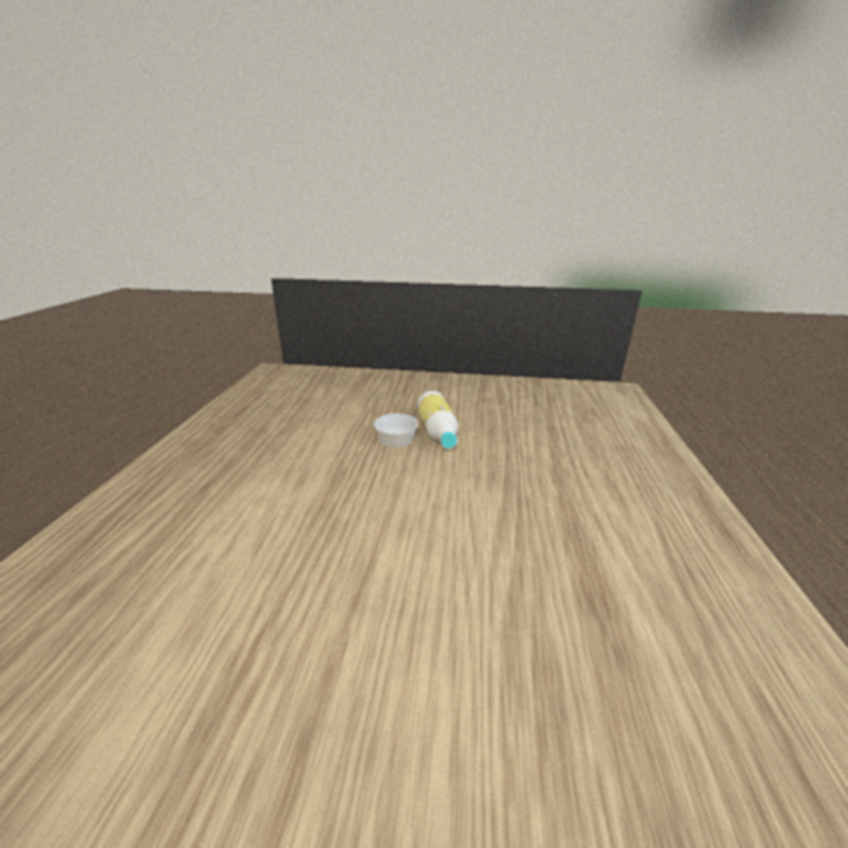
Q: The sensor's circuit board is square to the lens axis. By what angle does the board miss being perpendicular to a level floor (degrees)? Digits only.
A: 28
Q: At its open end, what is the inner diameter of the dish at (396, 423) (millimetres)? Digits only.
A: 82
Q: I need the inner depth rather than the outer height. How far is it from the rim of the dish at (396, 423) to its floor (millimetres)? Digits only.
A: 27
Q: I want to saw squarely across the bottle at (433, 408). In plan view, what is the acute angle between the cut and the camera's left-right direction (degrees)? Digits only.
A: 12
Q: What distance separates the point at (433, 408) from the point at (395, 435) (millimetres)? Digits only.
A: 101
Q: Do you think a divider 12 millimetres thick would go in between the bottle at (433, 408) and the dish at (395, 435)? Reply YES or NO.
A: YES
